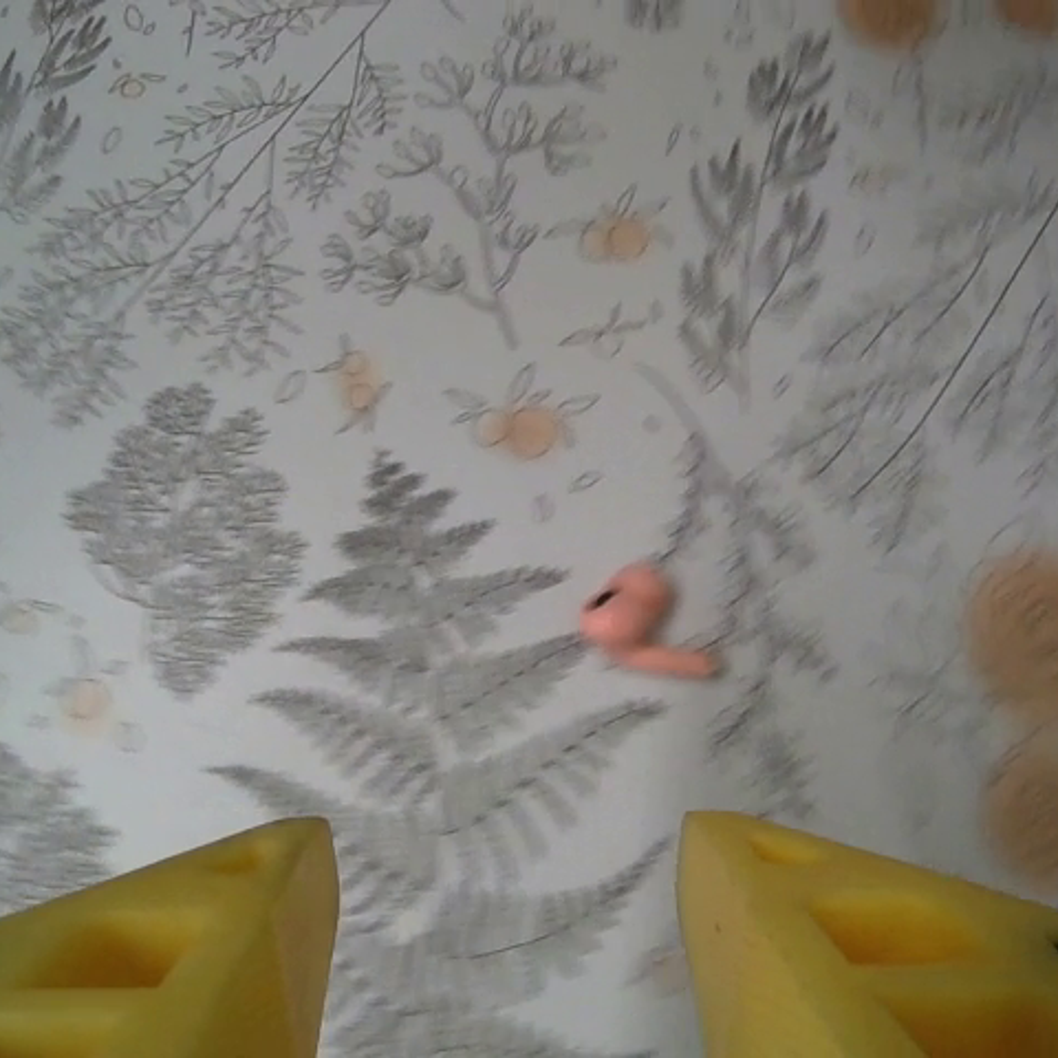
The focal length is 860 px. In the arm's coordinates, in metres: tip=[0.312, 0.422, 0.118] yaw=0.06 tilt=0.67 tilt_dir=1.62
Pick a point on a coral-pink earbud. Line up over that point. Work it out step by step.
Coral-pink earbud: pixel (620, 618)
Going straight down, the gripper lands at: (500, 794)
Offset right in the image ≈ 0.027 m
Offset up in the image ≈ 0.037 m
Image right, in the arm's axes = (cos(yaw), sin(yaw)) = (cos(0.06), sin(0.06)) = (0.998, 0.060)
Image up, in the arm's axes = (-sin(yaw), cos(yaw)) = (-0.060, 0.998)
Move = offset right * image right + offset up * image up = 0.027 * (0.998, 0.060) + 0.037 * (-0.060, 0.998) = (0.025, 0.039) m
New position = tip + move = (0.312, 0.422) + (0.025, 0.039) = (0.337, 0.461) m
Distance to move = sqrt(0.025^2 + 0.039^2) = 0.046 m
Lined up before moving (within 0.02 m)? 0.046 >= 0.02, so no
